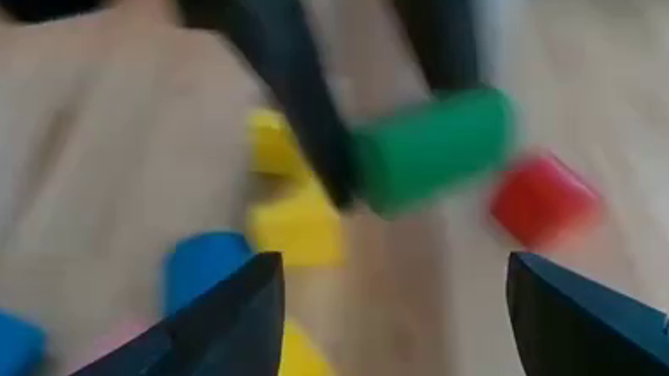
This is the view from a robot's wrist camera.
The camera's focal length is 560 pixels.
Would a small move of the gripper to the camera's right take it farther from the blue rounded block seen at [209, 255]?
yes
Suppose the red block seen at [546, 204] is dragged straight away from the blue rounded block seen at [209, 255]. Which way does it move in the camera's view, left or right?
right
